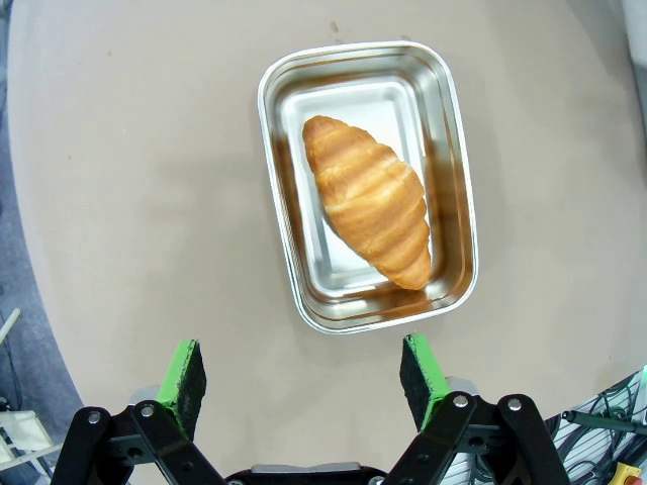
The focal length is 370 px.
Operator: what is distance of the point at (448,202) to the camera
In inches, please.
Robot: 10.6 inches from the camera.
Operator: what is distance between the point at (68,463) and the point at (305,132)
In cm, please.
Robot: Just about 25.0 centimetres.
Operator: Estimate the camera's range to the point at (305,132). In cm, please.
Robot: 26.5 centimetres or so.
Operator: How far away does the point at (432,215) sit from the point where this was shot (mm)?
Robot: The camera is 285 millimetres from the point at (432,215).
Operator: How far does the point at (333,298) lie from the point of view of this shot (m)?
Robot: The depth is 0.296 metres.
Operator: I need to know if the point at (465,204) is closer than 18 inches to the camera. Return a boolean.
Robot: True
